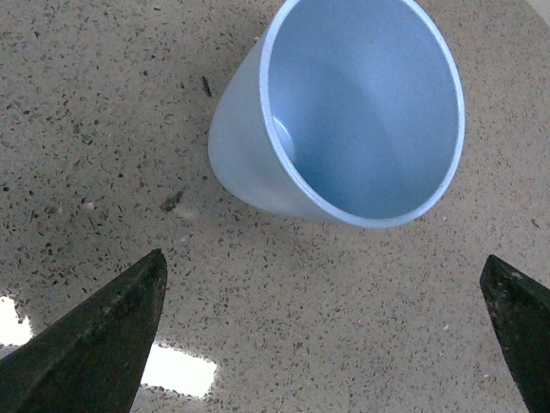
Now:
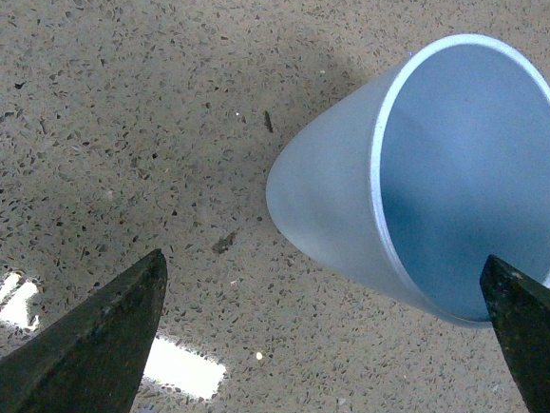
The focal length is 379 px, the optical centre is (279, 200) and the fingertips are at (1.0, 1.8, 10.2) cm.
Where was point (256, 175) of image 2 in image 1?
[198, 137]
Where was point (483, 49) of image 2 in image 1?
out of view
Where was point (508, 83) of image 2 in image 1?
[401, 22]
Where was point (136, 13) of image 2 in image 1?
out of view
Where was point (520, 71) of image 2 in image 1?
[406, 9]
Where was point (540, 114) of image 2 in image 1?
[430, 49]
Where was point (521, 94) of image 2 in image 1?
[413, 32]
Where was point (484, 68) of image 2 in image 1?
[377, 9]
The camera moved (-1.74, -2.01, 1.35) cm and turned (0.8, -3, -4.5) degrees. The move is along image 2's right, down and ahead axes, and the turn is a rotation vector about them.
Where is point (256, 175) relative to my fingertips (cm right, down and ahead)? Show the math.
Match in image 1: (198, 137)
Lens distortion: small
Without the rotation = (198, 137) rotated by (-0.8, 3, 4.5) degrees = (224, 138)
Disparity in y = 138 - 175 = -37 px
Pixels from centre = 138 - 200 = -62 px
Depth = (focal length * move down - pixels from centre * move ahead) / disparity = (379 * (-2.01) - (-62) * 1.35) / (-37) = (-761.79 - (-83.7)) / (-37) = -678.09 / (-37) = 18.3 cm
Right of the camera = (x - centre x) * depth / focal length = (256 - 279) * 18.3 / 379 = -1.1 cm
Down from the camera = (y - centre y) * depth / focal length = (175 - 200) * 18.3 / 379 = -1.2 cm
Offset = (right, down, depth) - fingertips = (-1.1, -1.2, 18.3) - (1.0, 1.8, 10.2) = (-2.1, -3.0, 8.1) cm
Is that point where the fingertips would close? no
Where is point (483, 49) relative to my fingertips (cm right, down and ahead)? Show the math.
Match in image 1: out of view, so can't triangulate
Depth by eye: about 10.0 cm
Right of the camera = (x - centre x) * depth / focal length = (483 - 279) * 10.0 / 379 = 5.4 cm
Down from the camera = (y - centre y) * depth / focal length = (49 - 200) * 10.0 / 379 = -4.0 cm
Offset = (right, down, depth) - fingertips = (5.4, -4.0, 10.0) - (1.0, 1.8, 10.2) = (4.4, -5.8, -0.2) cm
Is that point where the fingertips would close? no
